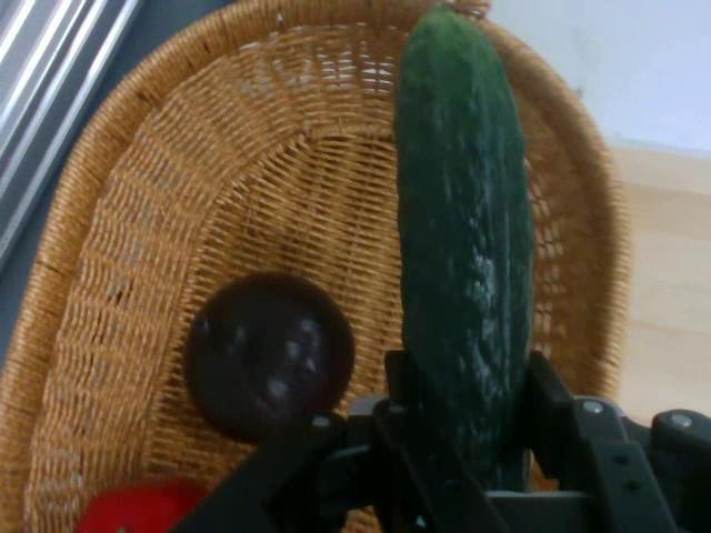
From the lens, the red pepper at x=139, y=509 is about 284 mm away.
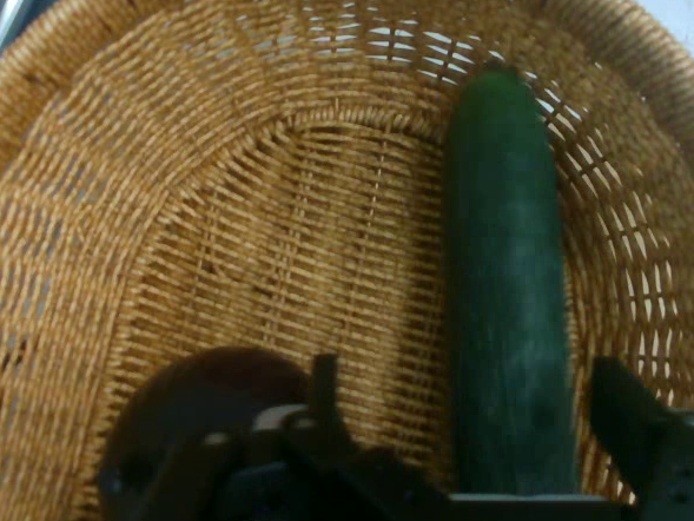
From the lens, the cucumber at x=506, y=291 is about 229 mm away.
